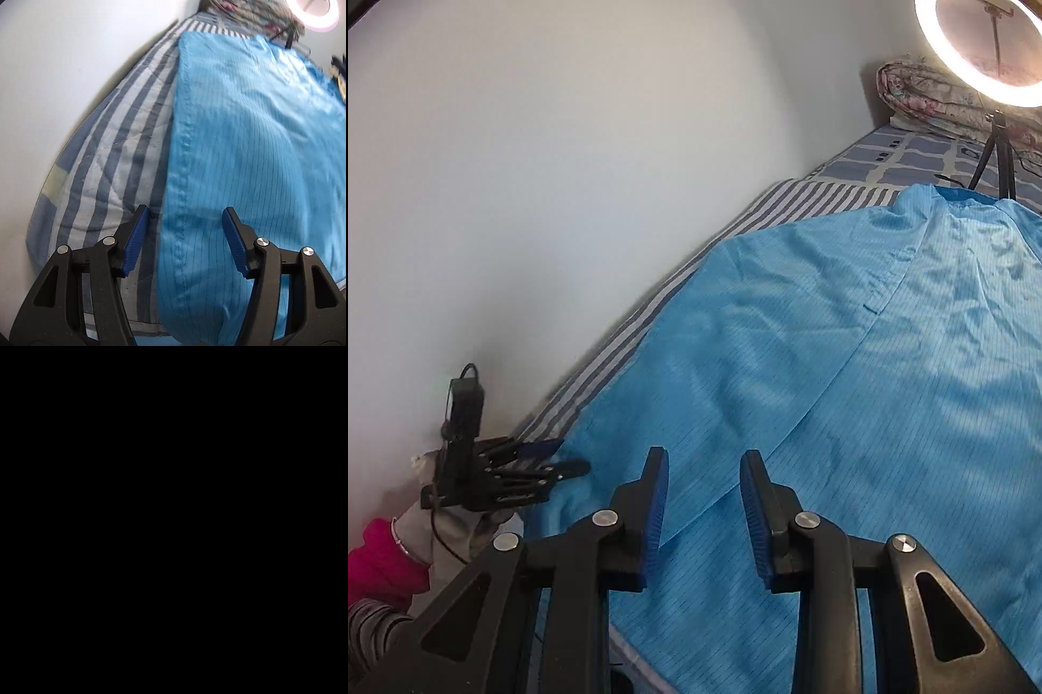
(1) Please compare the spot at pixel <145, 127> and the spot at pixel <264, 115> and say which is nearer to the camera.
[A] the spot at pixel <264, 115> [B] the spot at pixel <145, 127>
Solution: [B]
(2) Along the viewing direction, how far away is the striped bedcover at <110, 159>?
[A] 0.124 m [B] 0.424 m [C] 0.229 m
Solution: [A]
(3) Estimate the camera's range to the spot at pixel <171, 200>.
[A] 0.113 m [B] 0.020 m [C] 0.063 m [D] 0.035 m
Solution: [A]
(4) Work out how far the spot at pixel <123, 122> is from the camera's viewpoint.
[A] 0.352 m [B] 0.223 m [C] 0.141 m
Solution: [C]
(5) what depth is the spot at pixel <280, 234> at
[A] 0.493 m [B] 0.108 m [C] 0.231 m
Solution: [B]
